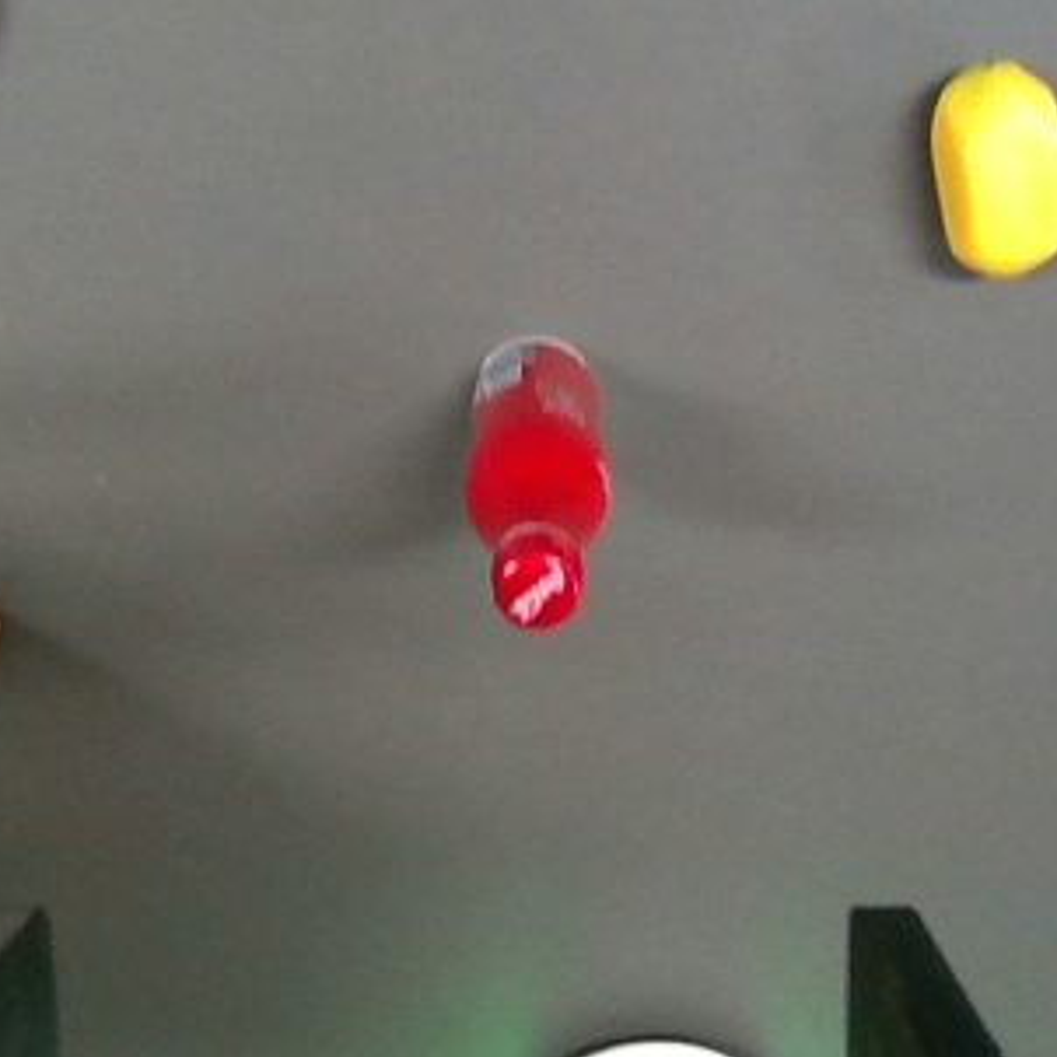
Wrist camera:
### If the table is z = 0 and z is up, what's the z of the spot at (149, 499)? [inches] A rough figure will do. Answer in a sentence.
The spot at (149, 499) is 0in above the table.

